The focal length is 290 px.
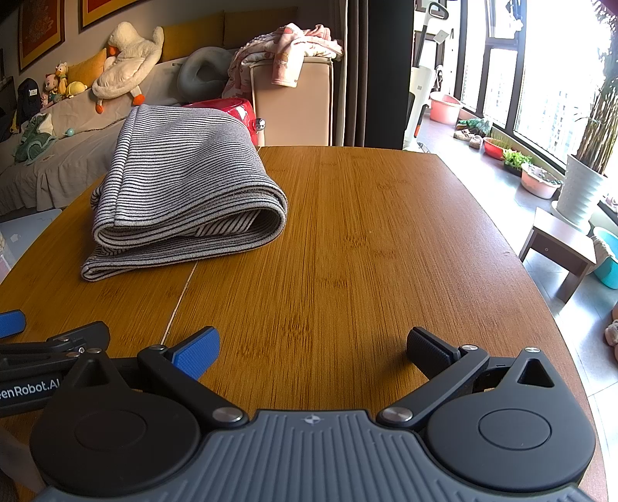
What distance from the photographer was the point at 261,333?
0.518 feet

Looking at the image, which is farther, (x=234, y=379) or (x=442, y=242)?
(x=442, y=242)

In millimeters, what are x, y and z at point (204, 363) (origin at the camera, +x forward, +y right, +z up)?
(109, -46, -43)

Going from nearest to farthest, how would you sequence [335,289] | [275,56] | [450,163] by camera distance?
[335,289] → [275,56] → [450,163]

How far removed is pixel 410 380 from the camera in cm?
13.5

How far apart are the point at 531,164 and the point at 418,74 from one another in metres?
1.279

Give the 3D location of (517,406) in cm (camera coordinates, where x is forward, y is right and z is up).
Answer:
(5.0, 5.0, -3.5)

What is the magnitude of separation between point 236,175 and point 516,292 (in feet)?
0.749

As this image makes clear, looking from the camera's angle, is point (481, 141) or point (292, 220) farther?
point (481, 141)

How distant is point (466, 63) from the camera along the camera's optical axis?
2638 millimetres

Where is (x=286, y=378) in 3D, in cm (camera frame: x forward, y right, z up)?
(13.7, -1.3, -5.9)

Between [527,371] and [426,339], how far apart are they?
48 mm

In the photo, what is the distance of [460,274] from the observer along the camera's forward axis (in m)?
0.195

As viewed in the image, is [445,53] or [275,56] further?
[445,53]

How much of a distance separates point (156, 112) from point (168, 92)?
1.316 m

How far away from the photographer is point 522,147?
1881 mm

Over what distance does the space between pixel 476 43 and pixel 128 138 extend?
3886 millimetres

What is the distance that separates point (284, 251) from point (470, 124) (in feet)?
10.681

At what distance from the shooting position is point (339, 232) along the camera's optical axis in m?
0.232

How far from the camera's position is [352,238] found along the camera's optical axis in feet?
0.745

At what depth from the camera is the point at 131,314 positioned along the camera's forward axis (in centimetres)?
16.4

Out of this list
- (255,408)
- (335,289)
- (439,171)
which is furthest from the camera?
(439,171)

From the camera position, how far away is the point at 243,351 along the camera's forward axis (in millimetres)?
148
